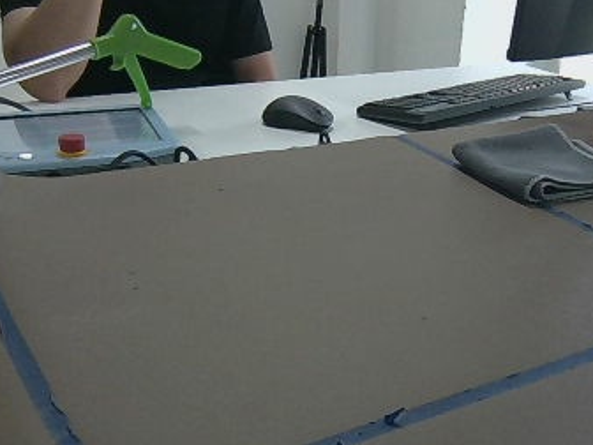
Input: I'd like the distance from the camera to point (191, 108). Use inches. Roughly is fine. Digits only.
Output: 52
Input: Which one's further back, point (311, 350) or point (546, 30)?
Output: point (546, 30)
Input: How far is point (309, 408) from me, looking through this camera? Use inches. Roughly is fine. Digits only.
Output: 15
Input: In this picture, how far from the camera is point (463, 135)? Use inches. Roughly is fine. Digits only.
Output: 32
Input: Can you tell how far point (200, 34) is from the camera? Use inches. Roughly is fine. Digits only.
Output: 61
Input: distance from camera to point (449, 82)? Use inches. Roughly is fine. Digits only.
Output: 60
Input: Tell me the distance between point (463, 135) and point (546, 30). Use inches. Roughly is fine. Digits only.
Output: 12
